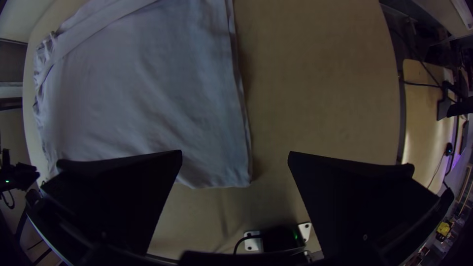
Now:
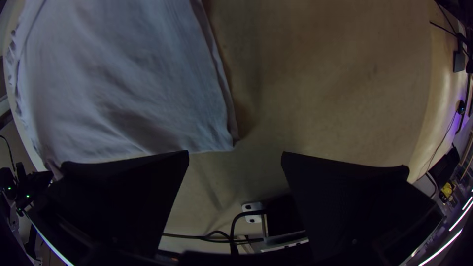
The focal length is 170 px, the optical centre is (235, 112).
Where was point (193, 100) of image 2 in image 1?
[227, 152]
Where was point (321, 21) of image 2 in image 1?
[311, 109]
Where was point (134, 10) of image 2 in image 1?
[195, 82]
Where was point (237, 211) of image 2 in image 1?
[240, 237]
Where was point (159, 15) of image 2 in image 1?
[214, 92]
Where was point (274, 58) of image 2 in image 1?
[280, 131]
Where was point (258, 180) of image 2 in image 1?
[260, 212]
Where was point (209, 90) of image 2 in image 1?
[238, 147]
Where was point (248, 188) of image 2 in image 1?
[251, 218]
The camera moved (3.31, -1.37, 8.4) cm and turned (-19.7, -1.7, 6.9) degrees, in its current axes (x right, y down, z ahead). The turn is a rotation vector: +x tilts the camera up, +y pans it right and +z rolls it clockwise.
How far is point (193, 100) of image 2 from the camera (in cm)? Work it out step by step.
In image 1: (227, 152)
Lens distortion: small
Without the rotation = (227, 152) rotated by (19.7, 1.7, -6.9) degrees = (233, 93)
Disparity in x = 233 - 193 = 40 px
Pixels from centre = 233 - 235 = -2 px
Depth = (focal length * move right - pixels from centre * move ahead) / disparity = (170 * 3.31 - (-2) * 8.4) / 40 = (562.7 - (-16.8)) / 40 = 579.5 / 40 = 14.5 cm
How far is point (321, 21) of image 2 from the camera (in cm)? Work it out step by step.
In image 1: (311, 109)
Lens distortion: too large to triangulate
Estimated depth ~ 10.9 cm
